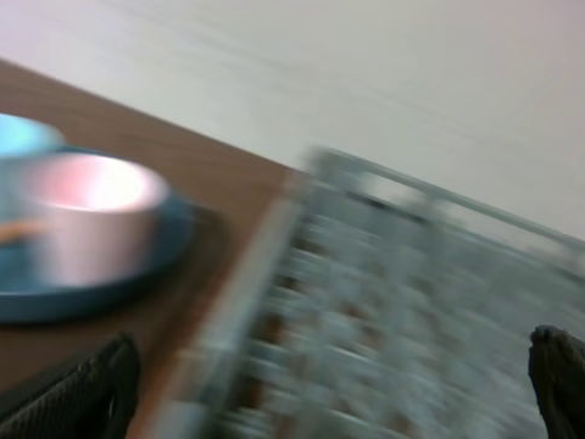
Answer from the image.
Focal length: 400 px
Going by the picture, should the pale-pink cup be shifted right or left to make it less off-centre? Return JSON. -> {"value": "right"}
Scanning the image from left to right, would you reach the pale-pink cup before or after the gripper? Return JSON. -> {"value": "before"}
